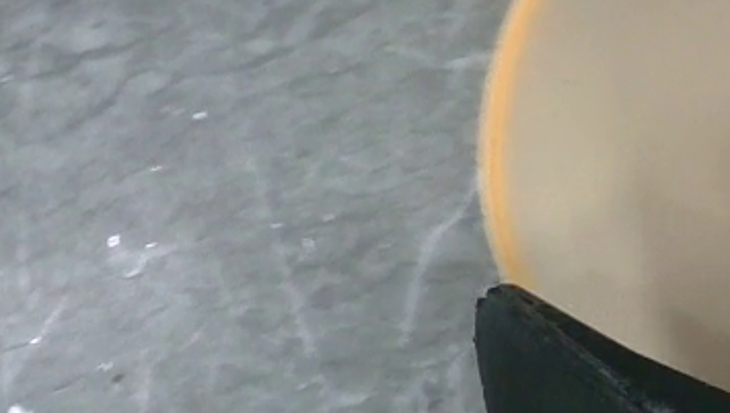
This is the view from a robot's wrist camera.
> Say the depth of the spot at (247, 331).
Maybe 32.5 cm.
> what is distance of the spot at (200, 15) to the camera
I'd say 28.9 cm.
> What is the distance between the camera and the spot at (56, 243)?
Its depth is about 31.1 cm.
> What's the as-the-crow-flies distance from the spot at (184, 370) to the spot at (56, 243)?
It's about 6.7 cm.
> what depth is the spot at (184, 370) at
Looks like 33.0 cm.
